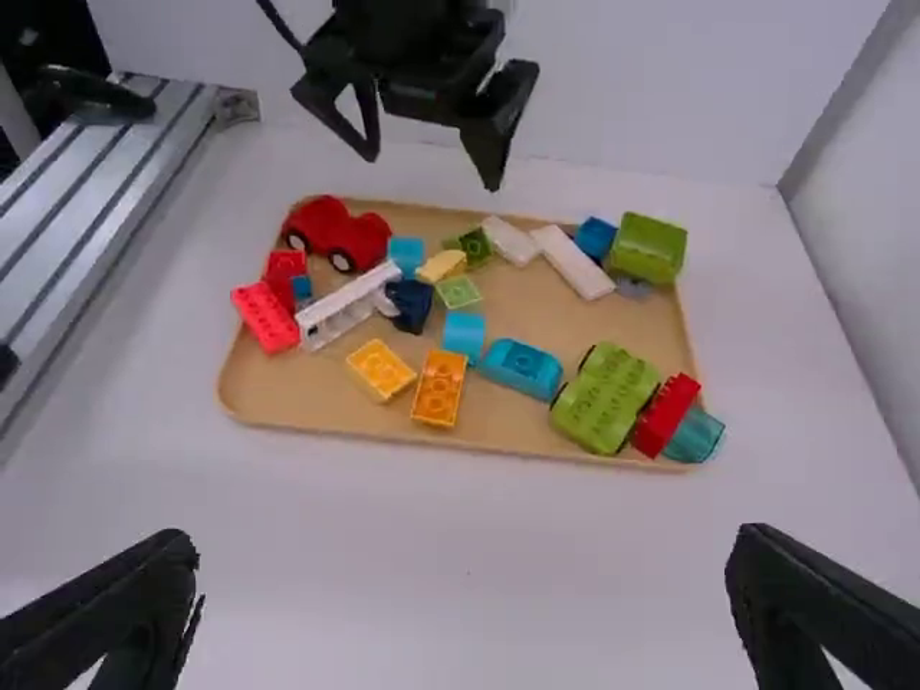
Where is the tray at (502, 436) left-right relative to the gripper fingers, and how far (inches)? Use a full sentence.
Answer: The side offset from the fingertips to the tray at (502, 436) works out to 1.1 in to the right.
How far is the tray at (502, 436) in front of your fingers, counting only the gripper's forward direction (inches)? Use a full sentence.
Answer: The axial distance from the jaws to the tray at (502, 436) is 11.4 in.
